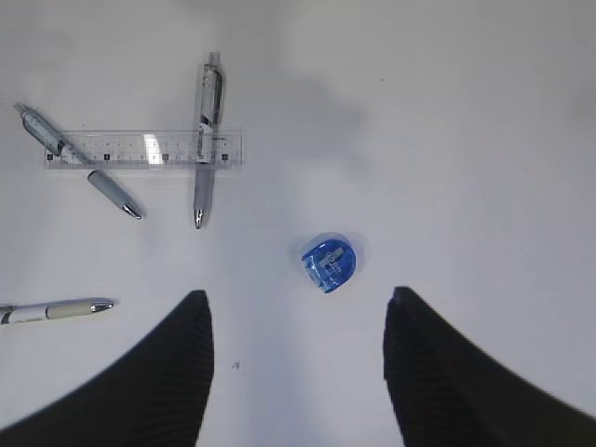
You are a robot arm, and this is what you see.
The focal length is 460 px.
Question: Should you shift left or right to be lined up with the blue pencil sharpener near <330, 264>? Return JSON.
Answer: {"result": "right"}

Question: Moving forward 16 centimeters along where it's aimed, does the hand stay short of the blue pencil sharpener near <330, 264>? Return JSON.
Answer: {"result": true}

